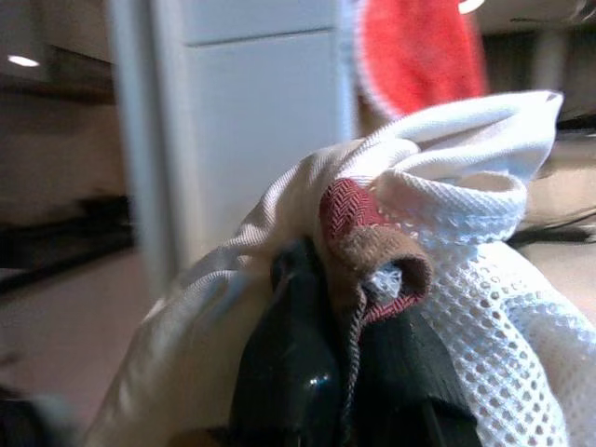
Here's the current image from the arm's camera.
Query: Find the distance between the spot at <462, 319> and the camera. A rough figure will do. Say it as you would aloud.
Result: Seventy-five millimetres
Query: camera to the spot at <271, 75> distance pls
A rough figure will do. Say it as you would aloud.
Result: Two hundred eighty-seven millimetres
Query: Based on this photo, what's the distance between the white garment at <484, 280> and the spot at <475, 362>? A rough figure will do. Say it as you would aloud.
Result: Sixteen millimetres
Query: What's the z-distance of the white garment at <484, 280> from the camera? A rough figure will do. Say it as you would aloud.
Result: Seventy-seven millimetres
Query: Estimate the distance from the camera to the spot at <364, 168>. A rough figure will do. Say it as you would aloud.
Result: Eighty-nine millimetres
